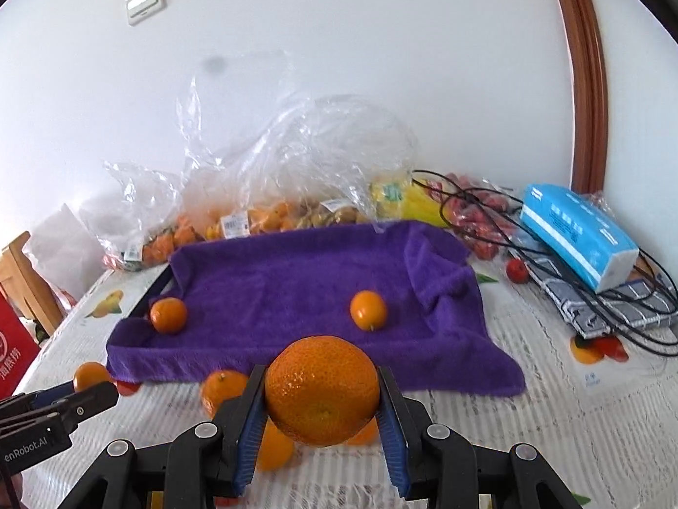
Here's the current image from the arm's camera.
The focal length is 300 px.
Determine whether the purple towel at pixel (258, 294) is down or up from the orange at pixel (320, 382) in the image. up
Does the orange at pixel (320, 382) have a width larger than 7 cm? No.
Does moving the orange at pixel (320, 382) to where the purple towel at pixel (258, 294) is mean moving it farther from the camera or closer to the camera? farther
